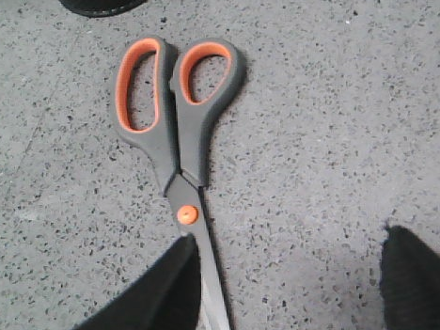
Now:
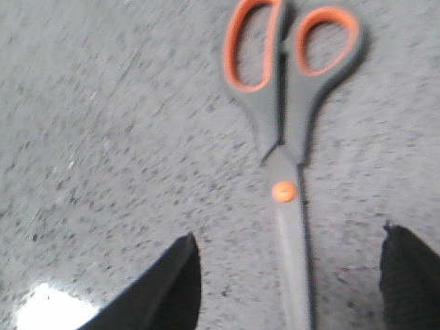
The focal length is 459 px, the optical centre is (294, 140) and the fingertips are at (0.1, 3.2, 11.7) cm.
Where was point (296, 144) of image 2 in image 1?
[193, 169]
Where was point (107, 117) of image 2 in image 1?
[16, 191]
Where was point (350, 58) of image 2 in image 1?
[230, 82]
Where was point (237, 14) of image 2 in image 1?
[124, 67]
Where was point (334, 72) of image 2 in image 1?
[217, 97]
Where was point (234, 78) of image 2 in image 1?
[129, 125]
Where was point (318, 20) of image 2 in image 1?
[199, 56]
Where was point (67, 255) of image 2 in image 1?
out of view
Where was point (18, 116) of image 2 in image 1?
out of view
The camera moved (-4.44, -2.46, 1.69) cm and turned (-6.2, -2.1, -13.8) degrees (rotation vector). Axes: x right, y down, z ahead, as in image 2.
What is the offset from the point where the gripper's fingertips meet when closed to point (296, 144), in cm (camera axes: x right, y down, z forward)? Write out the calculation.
Match in image 1: (193, 169)
Lens distortion: small
Without the rotation = (193, 169) rotated by (6.2, 2.1, 13.8) degrees = (212, 97)
Parallax in x = 212 - 296 = -84 px
Pixels from centre = 212 - 294 = -82 px
Depth = (focal length * move right - pixels from centre * move ahead) / parallax = (459 * (-4.44) - (-82) * 1.69) / (-84) = (-2037.96 - (-138.58)) / (-84) = -1899.38 / (-84) = 22.6 cm
Right of the camera = (x - centre x) * depth / focal length = (296 - 294) * 22.6 / 459 = 0.1 cm
Down from the camera = (y - centre y) * depth / focal length = (144 - 140) * 22.6 / 459 = 0.2 cm
From the fingertips = (right, down, depth) - fingertips = (0.1, 0.2, 22.6) - (0.1, 3.2, 11.7) = (0.0, -3.0, 10.9) cm
Is that point where the fingertips would close? no
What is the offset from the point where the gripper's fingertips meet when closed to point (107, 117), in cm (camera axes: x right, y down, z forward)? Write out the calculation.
Match in image 1: (16, 191)
Lens distortion: small
Without the rotation = (16, 191) rotated by (6.2, 2.1, 13.8) degrees = (40, 77)
Parallax in x = 40 - 107 = -67 px
Pixels from centre = 40 - 294 = -254 px
Depth = (focal length * move right - pixels from centre * move ahead) / parallax = (459 * (-4.44) - (-254) * 1.69) / (-67) = (-2037.96 - (-429.26)) / (-67) = -1608.7 / (-67) = 24.0 cm
Right of the camera = (x - centre x) * depth / focal length = (107 - 294) * 24.0 / 459 = -9.8 cm
Down from the camera = (y - centre y) * depth / focal length = (117 - 140) * 24.0 / 459 = -1.2 cm
From the fingertips = (right, down, depth) - fingertips = (-9.8, -1.2, 24.0) - (0.1, 3.2, 11.7) = (-9.9, -4.4, 12.3) cm
Is that point where the fingertips would close? no
